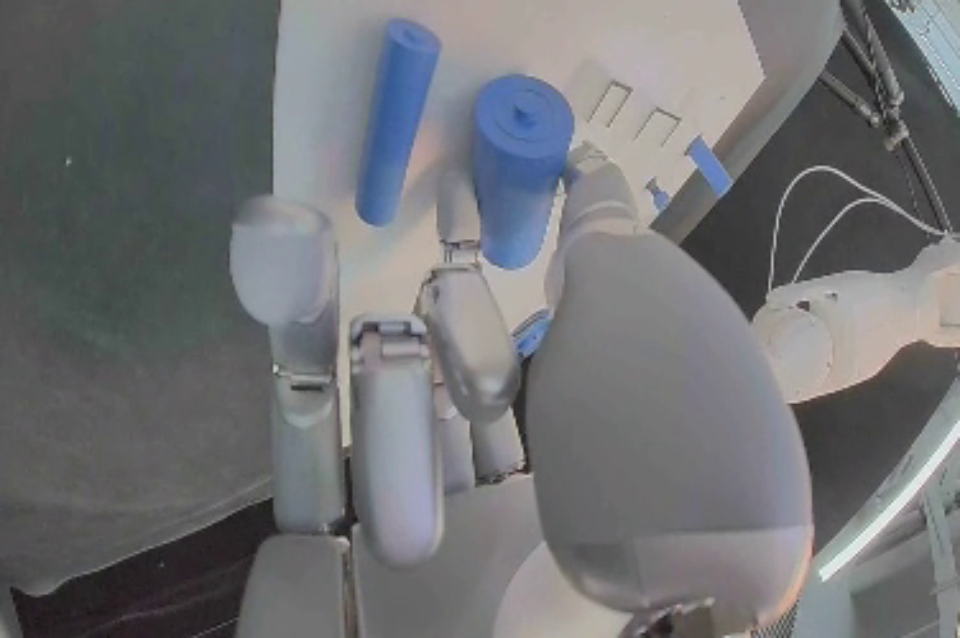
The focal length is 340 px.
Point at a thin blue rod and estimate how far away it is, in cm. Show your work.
Location: (397, 123)
Endpoints: (368, 224), (418, 23)
Size in pixels = √((418 − 368)² + (224 − 23)²) = 207 px
Physical size ≈ 4.8 cm
Depth = focal length × physical size / size in pixels = 340 × 4.8 / 207 = 7.9 cm
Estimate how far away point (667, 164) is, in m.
0.261
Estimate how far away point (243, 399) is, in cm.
14.5
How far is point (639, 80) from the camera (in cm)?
15.4
